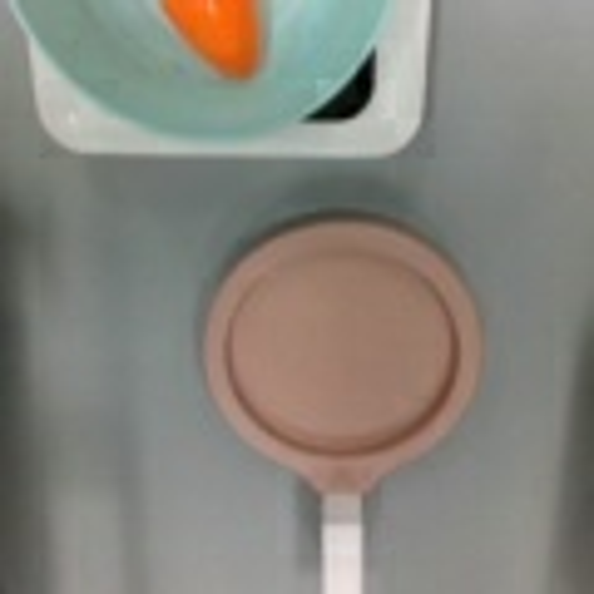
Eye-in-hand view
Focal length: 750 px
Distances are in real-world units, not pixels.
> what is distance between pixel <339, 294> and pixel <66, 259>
About 5.1 in.
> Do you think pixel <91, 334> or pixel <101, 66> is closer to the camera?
Pixel <101, 66>.
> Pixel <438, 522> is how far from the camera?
About 16.2 in.
